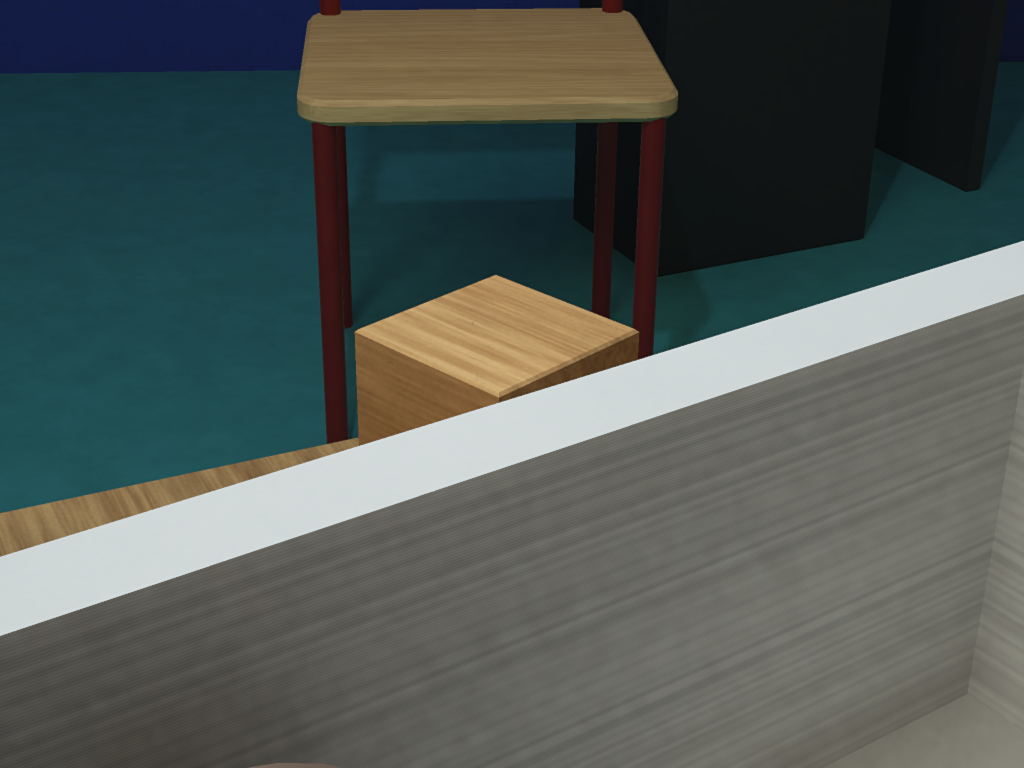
The range from the camera to the spot at pixel (274, 464) is 0.3 metres.
A straight line from the spot at pixel (681, 201) to the spot at pixel (680, 699) would be 2.3 metres long.
Straight-line distance, the spot at pixel (411, 154) to the spot at pixel (816, 38): 0.9 metres.
From where the picture was taken, the spot at pixel (681, 201) is about 2.5 metres away.
The camera is separated from the spot at pixel (816, 38) by 2.5 metres.
The distance between the lens and the spot at pixel (680, 699) is 0.2 metres.
From the viewpoint of this photo, the spot at pixel (411, 154) is 3.1 metres away.
